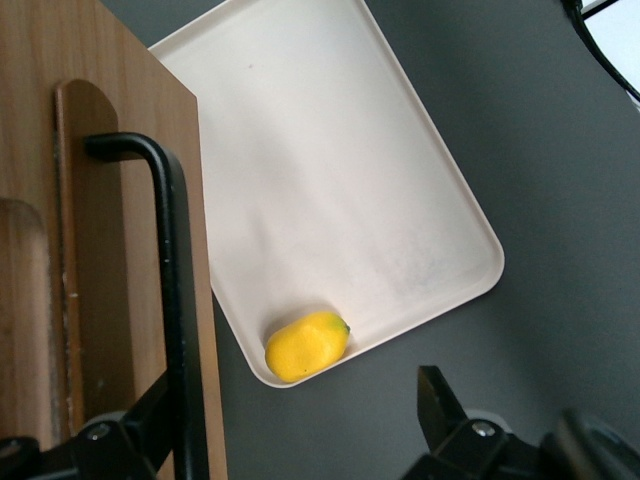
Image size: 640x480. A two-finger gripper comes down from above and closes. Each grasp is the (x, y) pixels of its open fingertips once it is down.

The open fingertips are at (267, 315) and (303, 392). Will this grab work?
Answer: Yes

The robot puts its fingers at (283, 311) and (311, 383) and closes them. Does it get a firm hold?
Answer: Yes

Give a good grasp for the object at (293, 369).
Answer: [[293, 308], [326, 374]]

